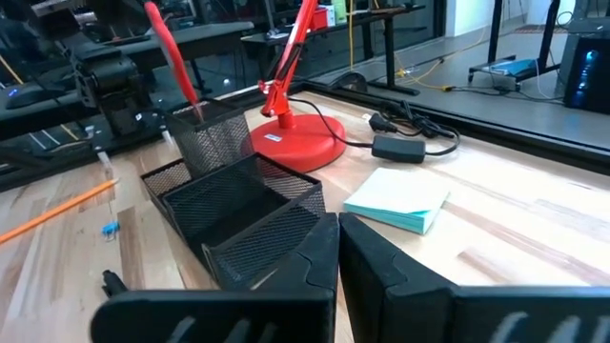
Give the end-effector-frame move to the orange pencil, all three parts. Left: 354 mm, down: 135 mm and forward: 218 mm.
